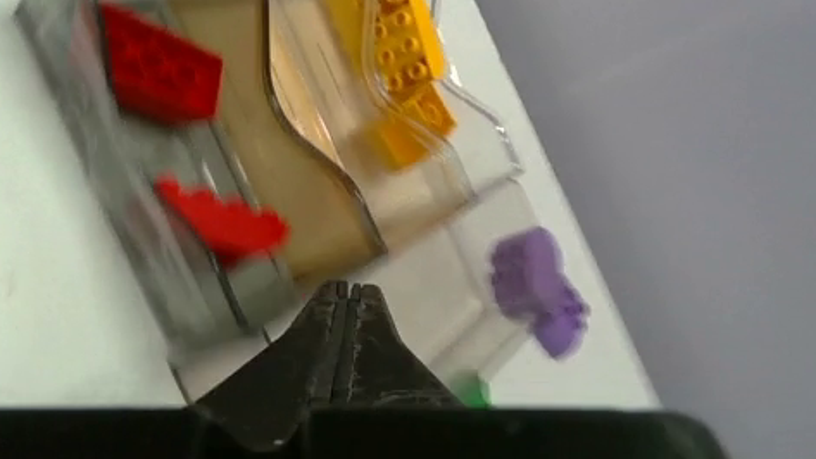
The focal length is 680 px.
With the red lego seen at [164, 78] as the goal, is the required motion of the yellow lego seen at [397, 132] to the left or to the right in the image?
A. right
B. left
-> B
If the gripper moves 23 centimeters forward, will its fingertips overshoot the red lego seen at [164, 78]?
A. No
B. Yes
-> B
